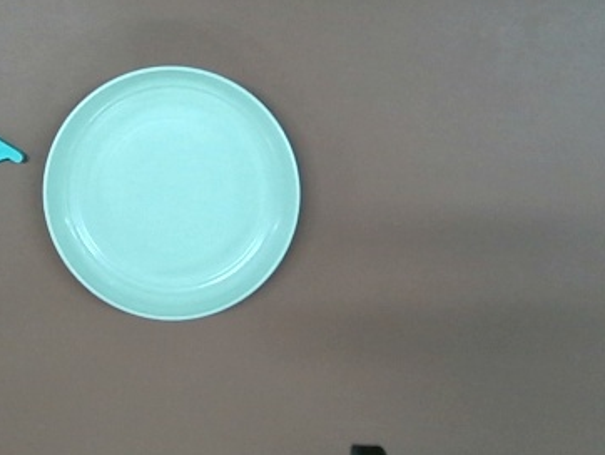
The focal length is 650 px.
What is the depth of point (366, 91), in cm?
50.8
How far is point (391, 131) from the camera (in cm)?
51.4
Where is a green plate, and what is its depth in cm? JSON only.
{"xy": [171, 193], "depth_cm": 52.0}
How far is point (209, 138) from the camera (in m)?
0.51
